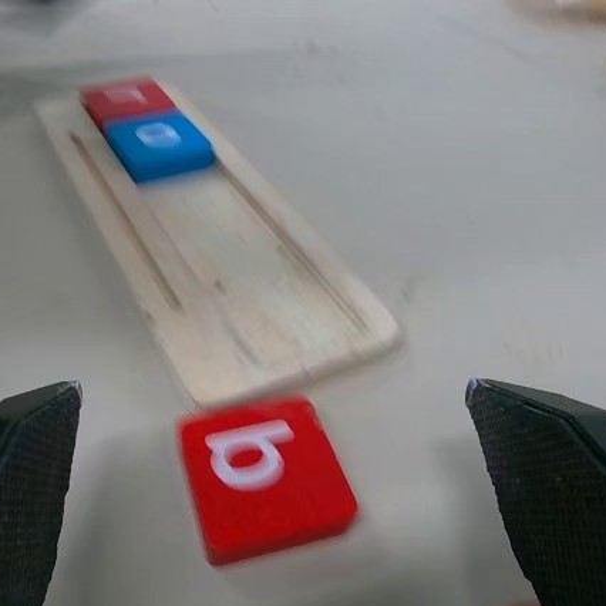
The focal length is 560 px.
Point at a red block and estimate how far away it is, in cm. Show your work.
Position in the image: (270, 490)
Edges: (193, 494), (336, 458)
Span in the image = √((336 − 193)² + (494 − 458)²) = 147 px
True span ≈ 2.9 cm
Distance from the camera = focal length × true span ÷ span in the image = 560 × 2.9 ÷ 147 = 11.0 cm
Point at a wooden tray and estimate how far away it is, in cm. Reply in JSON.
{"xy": [253, 312], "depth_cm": 15.0}
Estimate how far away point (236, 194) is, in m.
0.19
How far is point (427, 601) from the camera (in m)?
0.10
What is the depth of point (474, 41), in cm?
29.0
